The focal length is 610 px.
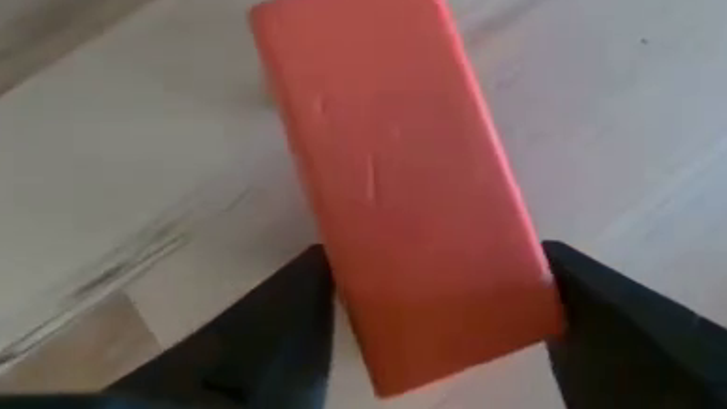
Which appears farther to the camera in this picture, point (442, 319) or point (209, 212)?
point (209, 212)

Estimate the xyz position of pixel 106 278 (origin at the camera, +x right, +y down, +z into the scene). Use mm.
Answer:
(-48, 14, 116)

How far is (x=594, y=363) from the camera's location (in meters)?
0.083

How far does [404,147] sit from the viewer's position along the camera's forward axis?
0.091 m

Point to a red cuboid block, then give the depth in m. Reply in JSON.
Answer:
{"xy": [402, 162], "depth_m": 0.091}

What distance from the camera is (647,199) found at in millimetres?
122

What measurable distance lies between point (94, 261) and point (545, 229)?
0.284ft

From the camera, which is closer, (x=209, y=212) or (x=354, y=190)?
(x=354, y=190)

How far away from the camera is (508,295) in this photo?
89 millimetres

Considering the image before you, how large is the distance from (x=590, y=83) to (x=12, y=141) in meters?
0.115

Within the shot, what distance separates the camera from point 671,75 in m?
0.124

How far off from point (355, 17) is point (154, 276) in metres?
0.062

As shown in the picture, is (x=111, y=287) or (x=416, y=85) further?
(x=111, y=287)

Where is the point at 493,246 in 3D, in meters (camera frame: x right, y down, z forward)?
(0.019, 0.006, 0.090)

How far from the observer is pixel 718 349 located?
2.61 inches

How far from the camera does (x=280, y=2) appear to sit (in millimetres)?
93

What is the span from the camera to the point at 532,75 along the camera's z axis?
123 mm

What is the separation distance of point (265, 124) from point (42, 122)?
4.3cm
